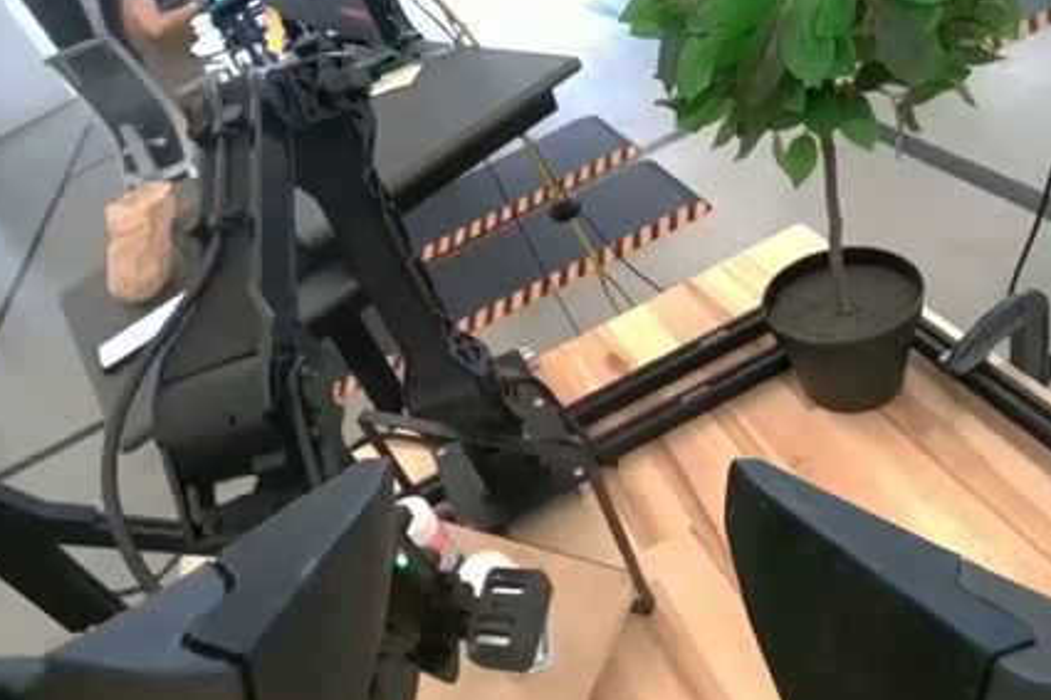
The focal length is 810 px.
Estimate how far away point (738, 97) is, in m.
0.46
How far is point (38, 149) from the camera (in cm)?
557.2
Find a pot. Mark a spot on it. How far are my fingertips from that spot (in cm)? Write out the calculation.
Where the fingertips would meet: at (572, 487), depth ≈ 10.9 cm
Pot: at (849, 345), depth ≈ 61.0 cm
Ahead = object depth - fingertip depth = 61.0 - 10.9 = 50.1 cm
Right of the fingertips ≈ 26.0 cm
Down from the fingertips ≈ -2.3 cm
Straight-line distance = √(ahead² + right² + down²) = √(50.1² + 26.0² + (-2.3)²) = 56.5 cm
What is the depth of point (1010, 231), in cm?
201.6
